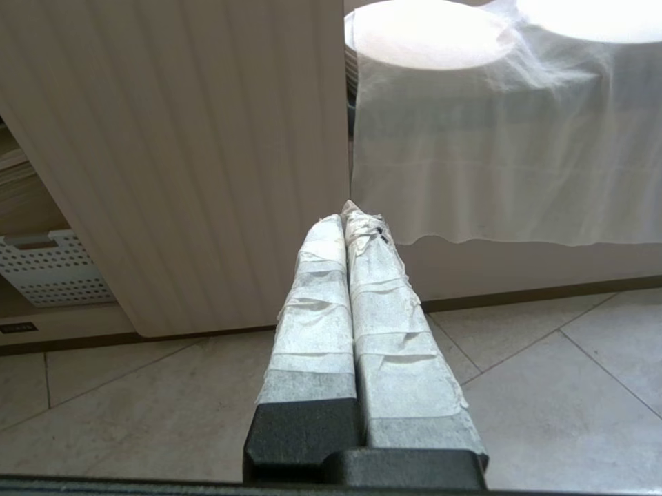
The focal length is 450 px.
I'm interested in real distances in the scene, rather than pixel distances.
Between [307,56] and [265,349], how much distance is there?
0.552 meters

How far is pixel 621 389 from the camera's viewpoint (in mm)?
756

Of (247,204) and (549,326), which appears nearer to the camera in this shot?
(247,204)

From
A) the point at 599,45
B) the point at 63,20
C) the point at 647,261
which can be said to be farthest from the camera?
the point at 647,261

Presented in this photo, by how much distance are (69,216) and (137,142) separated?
0.564 ft

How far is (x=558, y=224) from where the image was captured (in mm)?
714

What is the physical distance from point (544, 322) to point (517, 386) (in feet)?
0.497

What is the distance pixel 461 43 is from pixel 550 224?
312 millimetres

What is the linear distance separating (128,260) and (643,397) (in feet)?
2.844

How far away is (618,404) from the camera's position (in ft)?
2.427

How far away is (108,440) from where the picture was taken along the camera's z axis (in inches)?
29.18

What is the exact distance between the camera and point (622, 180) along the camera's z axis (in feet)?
2.201

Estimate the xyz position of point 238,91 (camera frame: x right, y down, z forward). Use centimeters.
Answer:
(-10.9, -18.3, 51.4)

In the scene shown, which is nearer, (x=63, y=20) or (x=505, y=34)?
(x=63, y=20)

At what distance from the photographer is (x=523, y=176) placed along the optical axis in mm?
648

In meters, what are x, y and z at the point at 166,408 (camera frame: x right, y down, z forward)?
(-0.295, 0.288, 0.777)

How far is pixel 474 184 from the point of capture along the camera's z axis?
2.138 ft

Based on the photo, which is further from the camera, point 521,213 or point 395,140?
point 521,213

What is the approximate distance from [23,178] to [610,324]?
105.8 cm

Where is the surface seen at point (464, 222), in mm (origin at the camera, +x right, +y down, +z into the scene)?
(205, -39, 695)

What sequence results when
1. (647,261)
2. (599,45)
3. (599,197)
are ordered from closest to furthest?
(599,45), (599,197), (647,261)

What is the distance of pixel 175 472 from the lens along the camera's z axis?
27.73 inches

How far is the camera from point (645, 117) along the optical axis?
0.610 m
